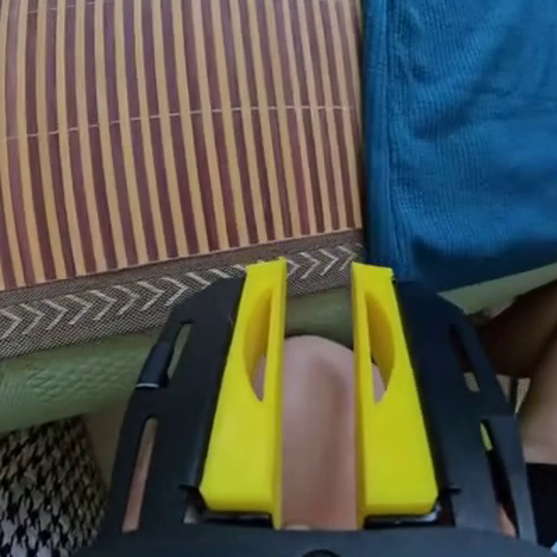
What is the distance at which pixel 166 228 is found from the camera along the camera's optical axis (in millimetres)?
180

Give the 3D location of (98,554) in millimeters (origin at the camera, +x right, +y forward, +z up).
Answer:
(-28, 49, -42)

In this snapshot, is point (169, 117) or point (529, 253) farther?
point (529, 253)

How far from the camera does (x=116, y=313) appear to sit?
0.580 feet

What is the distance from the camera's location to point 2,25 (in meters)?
0.140

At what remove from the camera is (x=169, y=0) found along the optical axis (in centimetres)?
16.5

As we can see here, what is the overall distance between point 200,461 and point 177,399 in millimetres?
16

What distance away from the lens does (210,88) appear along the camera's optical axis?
0.580ft

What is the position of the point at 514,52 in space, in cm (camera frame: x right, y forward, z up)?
(17.9, 23.7, 17.3)

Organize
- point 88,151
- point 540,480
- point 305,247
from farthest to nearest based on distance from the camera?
point 540,480
point 305,247
point 88,151

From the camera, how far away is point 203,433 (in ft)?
0.240

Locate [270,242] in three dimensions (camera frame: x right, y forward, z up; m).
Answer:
(-0.004, 0.196, 0.018)

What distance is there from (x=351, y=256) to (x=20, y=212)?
0.549ft

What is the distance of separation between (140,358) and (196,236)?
0.228ft

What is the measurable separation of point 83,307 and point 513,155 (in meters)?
0.278

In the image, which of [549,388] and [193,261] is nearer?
[193,261]

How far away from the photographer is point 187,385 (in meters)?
0.083

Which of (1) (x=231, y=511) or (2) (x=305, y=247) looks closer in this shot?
(1) (x=231, y=511)

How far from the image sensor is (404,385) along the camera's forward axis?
0.081m

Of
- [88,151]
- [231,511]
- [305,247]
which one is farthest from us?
[305,247]

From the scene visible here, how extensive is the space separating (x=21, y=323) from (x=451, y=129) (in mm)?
255

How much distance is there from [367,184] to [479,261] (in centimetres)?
9.0

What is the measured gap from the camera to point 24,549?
0.265 m
